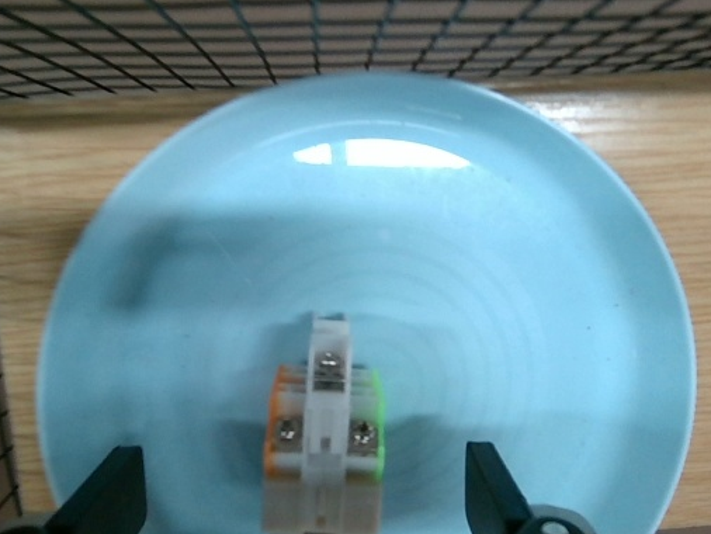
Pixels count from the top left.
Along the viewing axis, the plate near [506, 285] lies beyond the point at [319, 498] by 0.033 m.
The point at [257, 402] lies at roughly 0.168 m from the camera.
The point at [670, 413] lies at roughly 0.165 m from the camera.
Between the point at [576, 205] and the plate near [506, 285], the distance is 0.031 m.
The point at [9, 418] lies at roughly 0.170 m from the camera.
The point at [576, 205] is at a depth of 0.159 m.
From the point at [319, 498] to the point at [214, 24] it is 0.110 m.
